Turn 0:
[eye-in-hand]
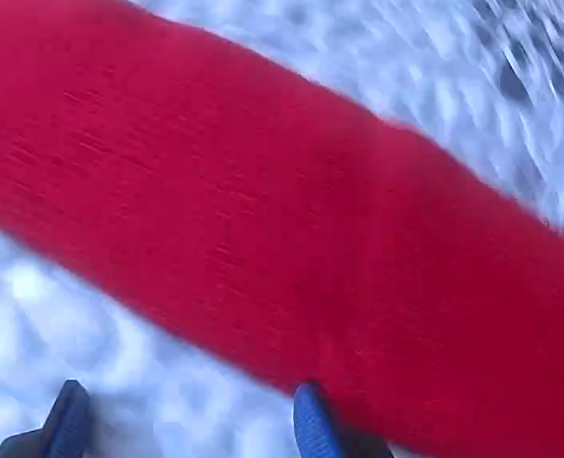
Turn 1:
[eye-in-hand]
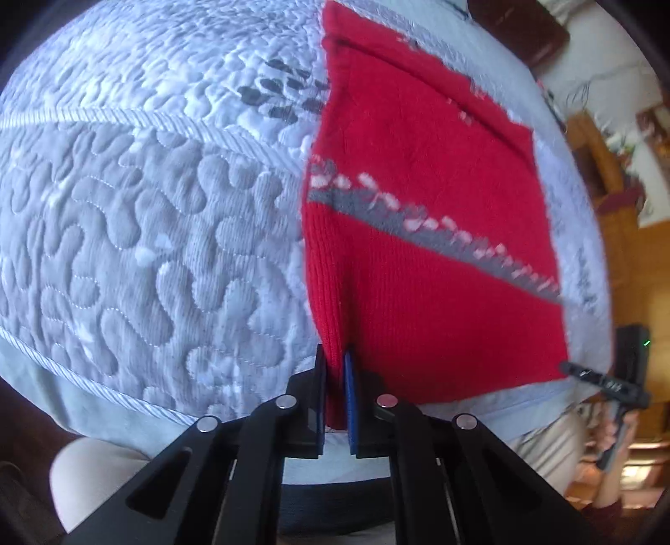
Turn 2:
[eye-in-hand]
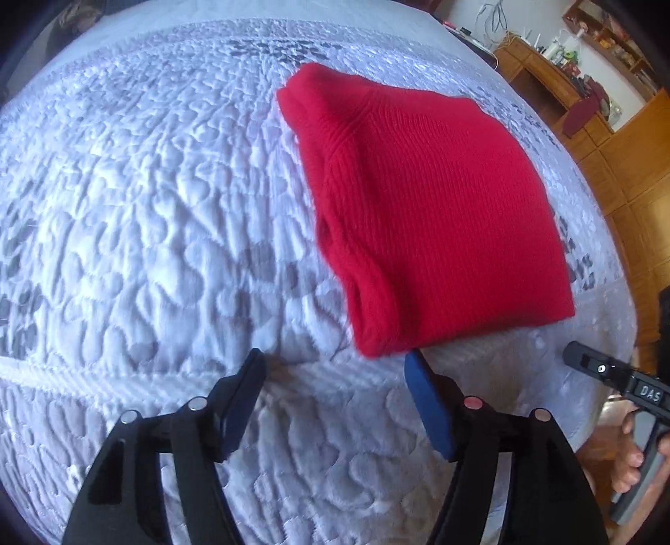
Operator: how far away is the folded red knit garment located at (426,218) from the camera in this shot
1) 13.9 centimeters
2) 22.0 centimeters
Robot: 1)
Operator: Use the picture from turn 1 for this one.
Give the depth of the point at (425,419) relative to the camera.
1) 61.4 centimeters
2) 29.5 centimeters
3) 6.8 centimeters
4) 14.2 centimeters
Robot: 3)
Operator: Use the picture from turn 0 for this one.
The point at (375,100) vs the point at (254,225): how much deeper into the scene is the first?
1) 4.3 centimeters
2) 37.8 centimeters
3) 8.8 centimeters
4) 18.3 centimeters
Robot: 1)
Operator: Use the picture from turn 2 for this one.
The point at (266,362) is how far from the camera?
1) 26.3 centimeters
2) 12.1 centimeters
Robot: 2)
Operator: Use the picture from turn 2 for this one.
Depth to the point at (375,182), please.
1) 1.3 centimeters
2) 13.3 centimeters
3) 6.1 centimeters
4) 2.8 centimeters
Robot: 2)
